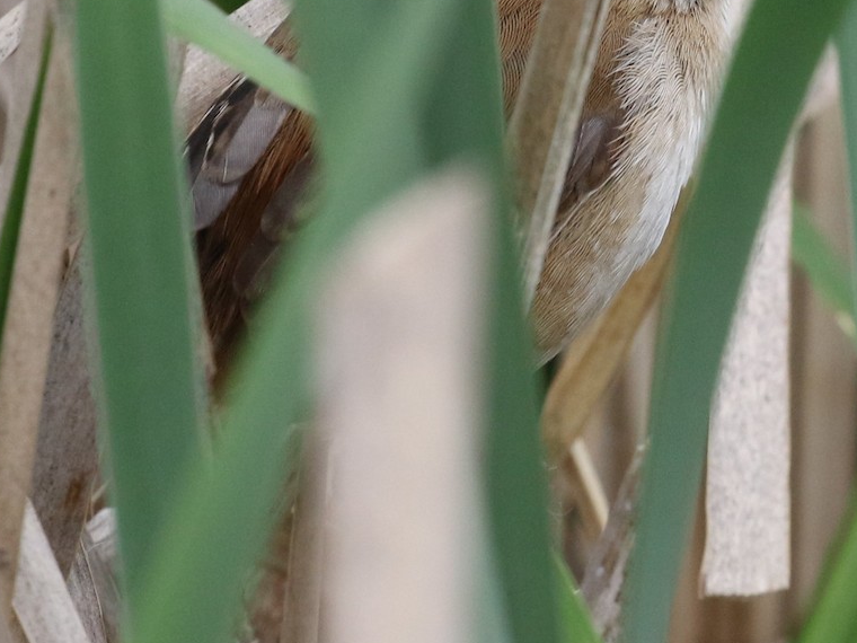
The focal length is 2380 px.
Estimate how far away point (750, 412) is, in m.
0.450
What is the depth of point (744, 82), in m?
0.281
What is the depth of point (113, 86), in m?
0.266
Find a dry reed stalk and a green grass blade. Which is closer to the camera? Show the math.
Dry reed stalk: at (29, 319), depth ≈ 32.1 cm
Green grass blade: at (131, 186), depth ≈ 26.8 cm
Depths: 26.8 < 32.1
Closer to the camera: green grass blade
